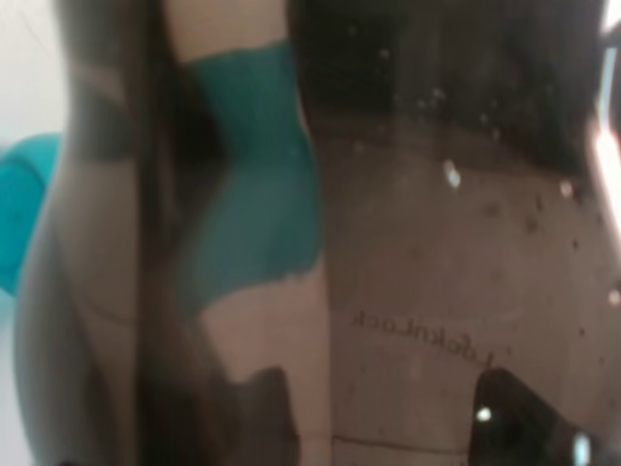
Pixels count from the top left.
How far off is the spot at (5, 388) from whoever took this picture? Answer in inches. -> It's roughly 9.6 inches from the lens.
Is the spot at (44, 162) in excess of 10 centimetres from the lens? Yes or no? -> yes
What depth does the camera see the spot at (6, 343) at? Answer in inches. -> 9.5 inches or so.
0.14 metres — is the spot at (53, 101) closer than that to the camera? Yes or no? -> no
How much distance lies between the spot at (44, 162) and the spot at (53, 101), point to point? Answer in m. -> The distance is about 0.028 metres.
